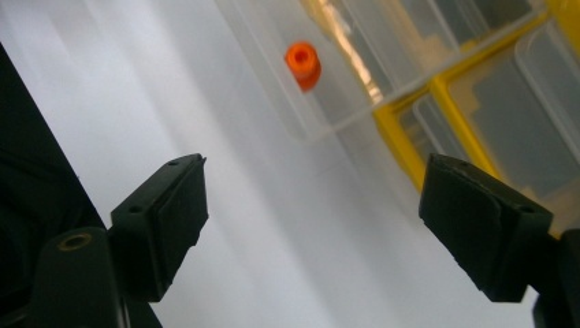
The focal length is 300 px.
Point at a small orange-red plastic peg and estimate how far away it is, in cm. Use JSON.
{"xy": [302, 62], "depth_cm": 27.7}
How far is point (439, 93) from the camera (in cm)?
20.2
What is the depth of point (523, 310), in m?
0.311
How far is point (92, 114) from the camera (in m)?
0.309
